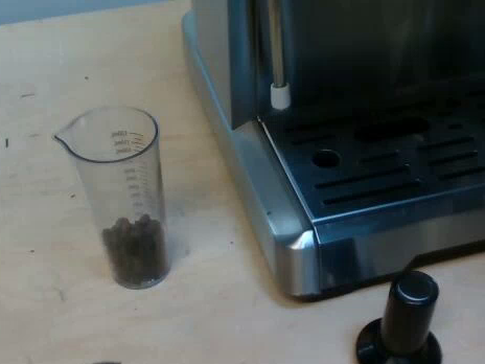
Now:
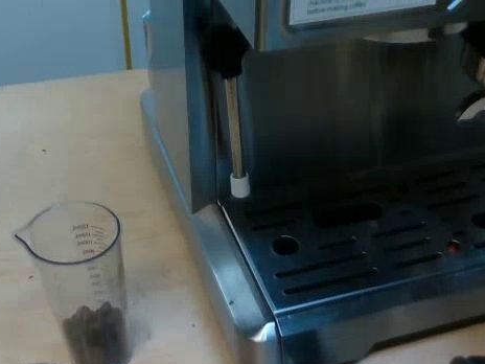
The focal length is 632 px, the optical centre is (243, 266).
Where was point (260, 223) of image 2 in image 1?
[300, 137]
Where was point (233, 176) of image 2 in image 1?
[274, 86]
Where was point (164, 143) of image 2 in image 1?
[204, 63]
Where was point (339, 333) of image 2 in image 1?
[378, 243]
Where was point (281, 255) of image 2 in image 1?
[321, 168]
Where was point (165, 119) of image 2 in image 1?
[205, 36]
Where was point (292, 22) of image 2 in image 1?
out of view
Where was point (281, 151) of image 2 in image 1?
[323, 62]
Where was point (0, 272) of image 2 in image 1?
[43, 191]
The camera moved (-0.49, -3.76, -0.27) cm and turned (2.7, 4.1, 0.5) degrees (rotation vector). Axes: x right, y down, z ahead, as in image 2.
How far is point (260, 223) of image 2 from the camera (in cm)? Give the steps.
Match in image 1: (300, 137)
Lens distortion: small
With the camera's turn undone = (300, 137) rotated by (-2.7, -4.1, -0.5) degrees = (253, 168)
Shift in y = 168 − 223 = -55 px
Pixels from centre = 168 − 266 = -98 px
Depth = (focal length × move down − pixels from centre × move ahead) ÷ shift = (632 × (-3.76) − (-98) × (-0.27)) ÷ (-55) = (-2376.32 − 26.46) ÷ (-55) = -2402.78 ÷ (-55) = 43.7 cm
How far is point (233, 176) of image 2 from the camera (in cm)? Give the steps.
Match in image 1: (274, 86)
Lens distortion: small
With the camera's turn undone = (274, 86) rotated by (-2.7, -4.1, -0.5) degrees = (227, 118)
Shift in y = 118 − 176 = -58 px
Pixels from centre = 118 − 266 = -148 px
Depth = (focal length × move down − pixels from centre × move ahead) ÷ shift = (632 × (-3.76) − (-148) × (-0.27)) ÷ (-58) = (-2376.32 − 39.96) ÷ (-58) = -2416.28 ÷ (-58) = 41.7 cm
